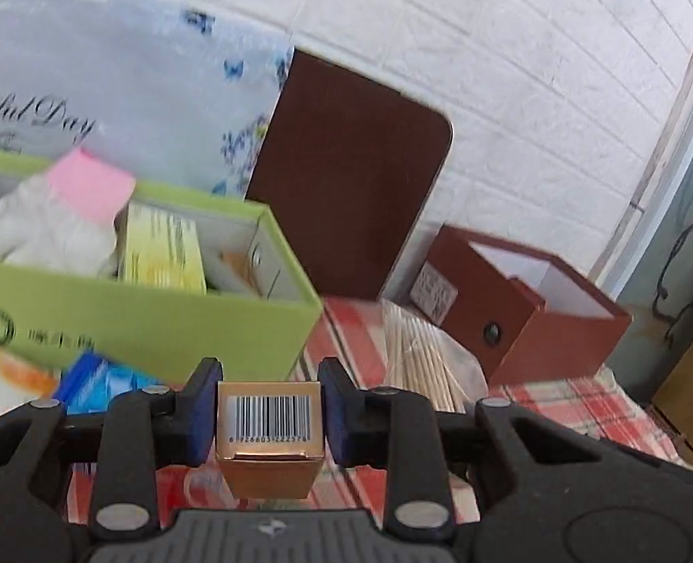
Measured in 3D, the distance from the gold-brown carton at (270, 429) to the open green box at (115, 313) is 212 millimeters.
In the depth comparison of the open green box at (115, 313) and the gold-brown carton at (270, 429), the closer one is the gold-brown carton.
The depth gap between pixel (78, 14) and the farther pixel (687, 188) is 549 millimeters.
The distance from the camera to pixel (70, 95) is 351 millimeters.
